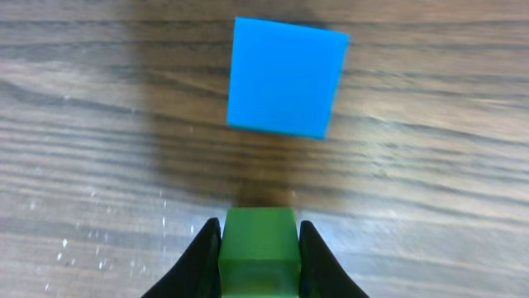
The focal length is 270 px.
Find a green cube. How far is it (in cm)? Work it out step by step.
Position in the image: (259, 257)
Edge pixels: (220, 252), (299, 252)
Apparent size = 299 − 220 = 79 px
Physical size ≈ 2.4 cm
Distance = focal length × physical size / apparent size = 270 × 2.4 / 79 = 8.2 cm
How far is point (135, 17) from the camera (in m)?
0.086
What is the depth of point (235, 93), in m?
0.072
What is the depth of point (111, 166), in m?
0.110
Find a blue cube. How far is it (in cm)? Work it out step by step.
Position in the image: (287, 56)
Edge pixels: (276, 133), (292, 25)
Apparent size = √((292 − 276)² + (133 − 25)²) = 109 px
Physical size ≈ 2.7 cm
Distance = focal length × physical size / apparent size = 270 × 2.7 / 109 = 6.7 cm
